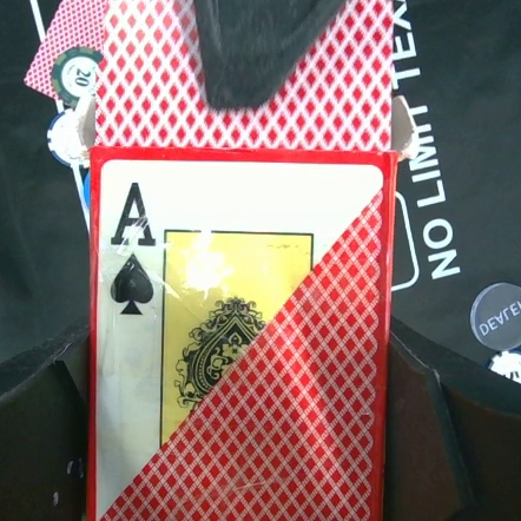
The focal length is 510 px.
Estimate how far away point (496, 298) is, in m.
0.379
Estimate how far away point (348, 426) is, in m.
0.105
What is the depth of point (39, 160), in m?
0.339
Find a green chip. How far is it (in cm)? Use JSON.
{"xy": [77, 64], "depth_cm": 33.6}
